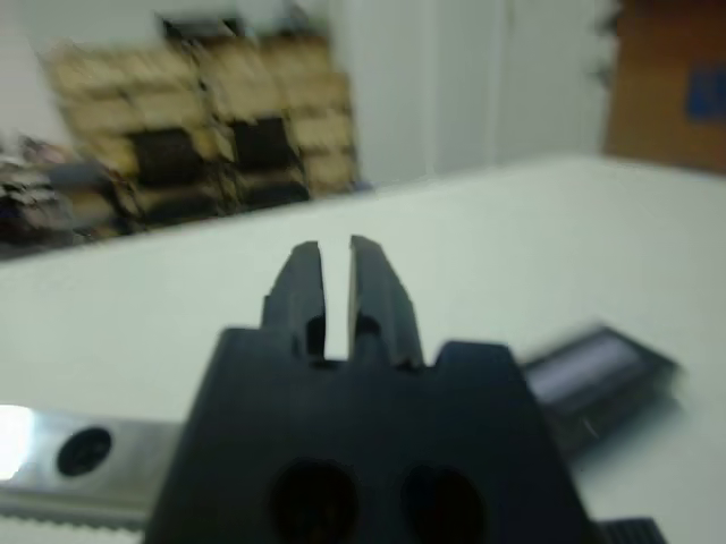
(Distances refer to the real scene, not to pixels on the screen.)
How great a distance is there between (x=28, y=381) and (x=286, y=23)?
133.08 inches

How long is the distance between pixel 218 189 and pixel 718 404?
3.073 metres

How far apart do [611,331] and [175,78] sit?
3.408 m

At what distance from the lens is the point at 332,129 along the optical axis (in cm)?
309.1

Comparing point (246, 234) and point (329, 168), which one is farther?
point (329, 168)

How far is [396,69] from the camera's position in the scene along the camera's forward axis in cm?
261.8

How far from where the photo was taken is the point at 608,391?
0.200m

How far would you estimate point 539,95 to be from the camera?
2137mm

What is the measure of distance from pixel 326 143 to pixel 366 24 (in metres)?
0.969

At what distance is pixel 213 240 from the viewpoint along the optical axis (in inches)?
21.44

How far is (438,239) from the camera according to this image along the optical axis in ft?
1.569

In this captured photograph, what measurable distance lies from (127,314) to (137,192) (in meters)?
2.679

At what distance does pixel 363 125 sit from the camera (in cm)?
292.4

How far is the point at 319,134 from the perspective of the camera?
308.1 centimetres

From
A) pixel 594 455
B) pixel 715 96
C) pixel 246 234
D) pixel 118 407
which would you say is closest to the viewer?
pixel 594 455

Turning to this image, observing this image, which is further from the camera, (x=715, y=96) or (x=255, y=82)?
(x=255, y=82)

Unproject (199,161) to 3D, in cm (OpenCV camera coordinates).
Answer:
(-113.6, -86.9, 257.8)

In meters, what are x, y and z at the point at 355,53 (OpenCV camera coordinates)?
(0.074, -1.746, 2.643)

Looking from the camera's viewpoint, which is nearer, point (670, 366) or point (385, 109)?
point (670, 366)

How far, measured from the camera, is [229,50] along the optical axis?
274.9 cm

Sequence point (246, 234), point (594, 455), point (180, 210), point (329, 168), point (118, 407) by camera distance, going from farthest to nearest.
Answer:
point (329, 168)
point (180, 210)
point (246, 234)
point (118, 407)
point (594, 455)

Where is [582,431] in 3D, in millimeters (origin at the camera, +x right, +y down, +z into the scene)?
(127, 85, 178)

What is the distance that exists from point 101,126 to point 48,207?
107.3 cm
